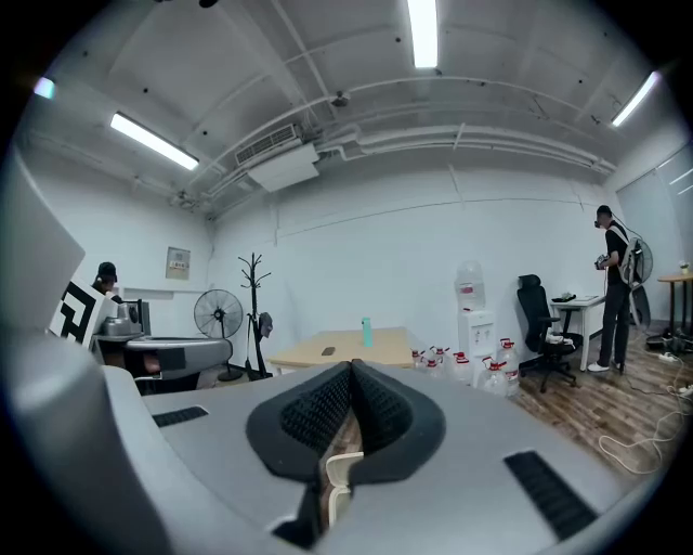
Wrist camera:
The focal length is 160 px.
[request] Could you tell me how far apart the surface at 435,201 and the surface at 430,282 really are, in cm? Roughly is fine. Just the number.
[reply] 119
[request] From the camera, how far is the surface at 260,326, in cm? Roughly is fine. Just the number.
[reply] 197
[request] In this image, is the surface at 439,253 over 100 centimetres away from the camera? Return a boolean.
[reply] true
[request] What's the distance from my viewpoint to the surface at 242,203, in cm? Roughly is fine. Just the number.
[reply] 325
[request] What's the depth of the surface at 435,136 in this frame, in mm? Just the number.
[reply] 1637
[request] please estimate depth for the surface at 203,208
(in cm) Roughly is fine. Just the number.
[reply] 310
